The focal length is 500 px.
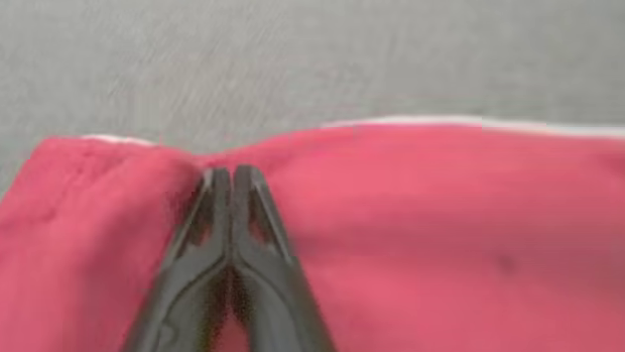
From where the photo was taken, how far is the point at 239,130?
0.554 feet

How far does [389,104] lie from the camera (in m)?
0.178

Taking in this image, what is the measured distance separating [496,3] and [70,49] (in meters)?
0.186

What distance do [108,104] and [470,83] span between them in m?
0.132

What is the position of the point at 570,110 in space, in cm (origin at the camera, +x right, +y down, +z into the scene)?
(8.3, -2.2, 17.7)

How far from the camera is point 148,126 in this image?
17.0 cm

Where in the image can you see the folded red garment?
(486, 264)

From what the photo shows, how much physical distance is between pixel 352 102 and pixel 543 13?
0.099m

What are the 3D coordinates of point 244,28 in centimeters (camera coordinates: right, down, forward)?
(-2.9, -6.4, 21.0)

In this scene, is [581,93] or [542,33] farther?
[542,33]

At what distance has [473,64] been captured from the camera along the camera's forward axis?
19.3cm

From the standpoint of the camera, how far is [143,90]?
183mm

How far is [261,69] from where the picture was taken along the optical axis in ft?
0.624

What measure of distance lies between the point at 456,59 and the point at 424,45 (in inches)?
0.53

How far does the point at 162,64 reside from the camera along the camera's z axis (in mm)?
194

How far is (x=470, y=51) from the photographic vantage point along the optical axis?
0.651 feet
